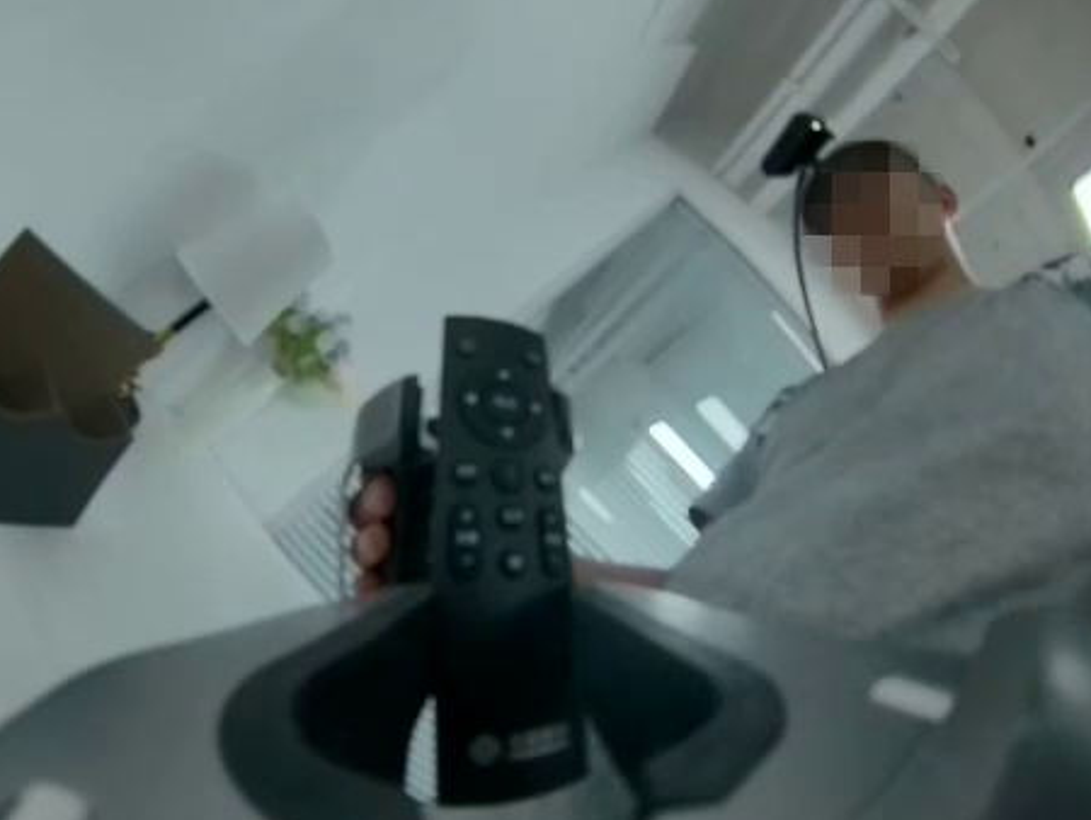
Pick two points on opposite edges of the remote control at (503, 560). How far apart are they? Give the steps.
True size ≈ 4.0 cm
Edges: (429, 564), (569, 557)
Size in the image = √((569 - 429)² + (564 - 557)²) = 140 px
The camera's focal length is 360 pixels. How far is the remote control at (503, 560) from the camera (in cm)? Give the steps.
Distance from the camera = focal length × true size / size in the image = 360 × 4.0 / 140 = 10.3 cm
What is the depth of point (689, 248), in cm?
126.6
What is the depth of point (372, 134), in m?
0.485
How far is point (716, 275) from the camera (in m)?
1.262
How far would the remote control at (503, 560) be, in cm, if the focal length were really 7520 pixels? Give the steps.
Distance from the camera = focal length × true size / size in the image = 7520 × 4.0 / 140 = 214.9 cm
